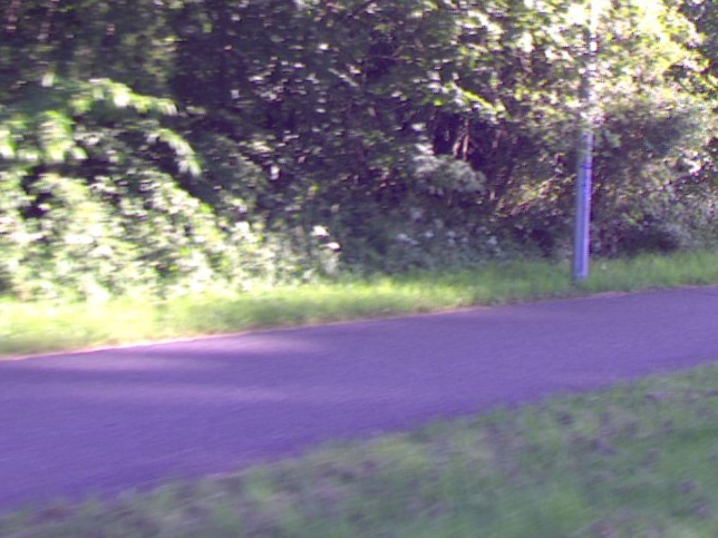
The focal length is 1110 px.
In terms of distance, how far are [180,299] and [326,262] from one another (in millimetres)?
2292

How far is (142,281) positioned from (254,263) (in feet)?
4.44

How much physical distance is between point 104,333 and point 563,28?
6.67 meters

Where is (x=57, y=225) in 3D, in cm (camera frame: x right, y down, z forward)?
(-272, -39, 987)

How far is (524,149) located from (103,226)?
8628 millimetres

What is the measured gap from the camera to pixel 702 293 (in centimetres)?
1280

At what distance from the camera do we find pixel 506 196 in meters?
16.1

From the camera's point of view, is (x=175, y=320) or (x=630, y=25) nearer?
(x=175, y=320)

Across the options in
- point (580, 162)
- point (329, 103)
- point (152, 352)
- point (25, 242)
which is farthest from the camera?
point (329, 103)

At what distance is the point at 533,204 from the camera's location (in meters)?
14.4

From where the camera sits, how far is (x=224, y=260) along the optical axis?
10.5m

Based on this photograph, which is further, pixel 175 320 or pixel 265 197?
pixel 265 197

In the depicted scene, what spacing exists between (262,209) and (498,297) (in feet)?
8.90

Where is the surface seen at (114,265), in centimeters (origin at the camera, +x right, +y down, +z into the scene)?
(-217, -4, 975)

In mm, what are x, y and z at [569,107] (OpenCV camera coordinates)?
(2373, -1782, 12580)

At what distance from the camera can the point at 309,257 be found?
11.1 metres

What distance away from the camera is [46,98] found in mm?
9672

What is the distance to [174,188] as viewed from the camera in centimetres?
1036

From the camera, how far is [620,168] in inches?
567

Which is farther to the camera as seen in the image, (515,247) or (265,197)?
(515,247)

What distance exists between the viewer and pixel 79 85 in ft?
30.5

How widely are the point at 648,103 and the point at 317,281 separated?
586cm

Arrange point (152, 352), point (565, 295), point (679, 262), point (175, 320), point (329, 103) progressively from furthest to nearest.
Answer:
point (679, 262), point (329, 103), point (565, 295), point (175, 320), point (152, 352)
